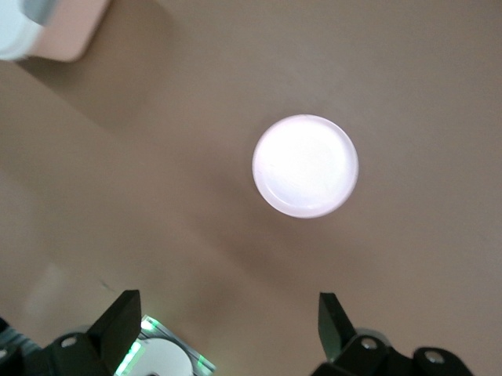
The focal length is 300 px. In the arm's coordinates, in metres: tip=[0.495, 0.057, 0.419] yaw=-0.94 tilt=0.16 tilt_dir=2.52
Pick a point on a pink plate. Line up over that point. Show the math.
Pink plate: pixel (306, 166)
Where the gripper would land: (278, 184)
Offset right in the image ≈ 0.052 m
Offset up in the image ≈ 0.034 m
Image right, in the arm's axes = (cos(yaw), sin(yaw)) = (cos(-0.94), sin(-0.94)) = (0.590, -0.808)
Image up, in the arm's axes = (-sin(yaw), cos(yaw)) = (0.808, 0.590)
Move = offset right * image right + offset up * image up = 0.052 * (0.590, -0.808) + 0.034 * (0.808, 0.590) = (0.058, -0.022) m
New position = tip + move = (0.495, 0.057) + (0.058, -0.022) = (0.553, 0.035) m
Length of the move = sqrt(0.058^2 + (-0.022)^2) = 0.062 m
Lined up before moving (within 0.02 m)? 0.062 >= 0.02, so no
